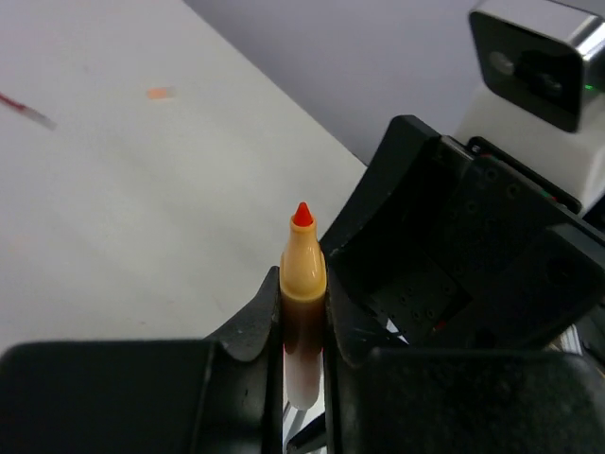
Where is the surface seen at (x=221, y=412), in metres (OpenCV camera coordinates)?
(-0.010, 0.022, 0.045)

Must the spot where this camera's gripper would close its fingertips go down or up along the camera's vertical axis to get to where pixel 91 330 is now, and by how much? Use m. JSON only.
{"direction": "down", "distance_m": 0.067}

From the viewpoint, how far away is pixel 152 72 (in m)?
0.511

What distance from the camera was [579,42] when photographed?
0.092 meters

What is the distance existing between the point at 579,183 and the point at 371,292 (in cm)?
10.4

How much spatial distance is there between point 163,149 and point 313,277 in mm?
401

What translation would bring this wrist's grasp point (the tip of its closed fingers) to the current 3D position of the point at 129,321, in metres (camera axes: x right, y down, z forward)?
(-0.158, 0.064, 0.179)

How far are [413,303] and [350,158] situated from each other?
548 millimetres

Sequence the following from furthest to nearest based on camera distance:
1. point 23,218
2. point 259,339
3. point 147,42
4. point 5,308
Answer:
1. point 147,42
2. point 23,218
3. point 5,308
4. point 259,339

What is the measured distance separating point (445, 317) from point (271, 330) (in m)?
0.098

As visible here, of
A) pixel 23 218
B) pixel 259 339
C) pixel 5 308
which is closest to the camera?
pixel 259 339

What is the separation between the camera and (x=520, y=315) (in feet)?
0.367

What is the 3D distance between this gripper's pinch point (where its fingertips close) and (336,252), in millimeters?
18

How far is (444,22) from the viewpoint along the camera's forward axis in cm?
58.4

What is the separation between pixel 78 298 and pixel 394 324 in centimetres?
27.3

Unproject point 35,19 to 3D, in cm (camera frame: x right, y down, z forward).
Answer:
(-33.0, -25.4, 44.5)

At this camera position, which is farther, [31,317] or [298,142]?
[298,142]

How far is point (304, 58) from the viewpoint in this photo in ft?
2.278

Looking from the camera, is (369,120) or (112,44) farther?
(369,120)

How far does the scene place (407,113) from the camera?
2.257 ft

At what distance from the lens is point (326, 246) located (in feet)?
0.531

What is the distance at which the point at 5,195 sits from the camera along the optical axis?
0.324m

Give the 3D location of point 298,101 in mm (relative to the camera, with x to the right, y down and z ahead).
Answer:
(-19, -257, 749)

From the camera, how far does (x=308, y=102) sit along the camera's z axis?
744 millimetres

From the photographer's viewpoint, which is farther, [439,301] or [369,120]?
[369,120]

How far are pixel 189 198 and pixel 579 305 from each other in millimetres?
401

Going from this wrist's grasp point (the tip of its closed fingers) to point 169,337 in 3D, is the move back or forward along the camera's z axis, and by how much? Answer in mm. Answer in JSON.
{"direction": "forward", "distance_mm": 191}
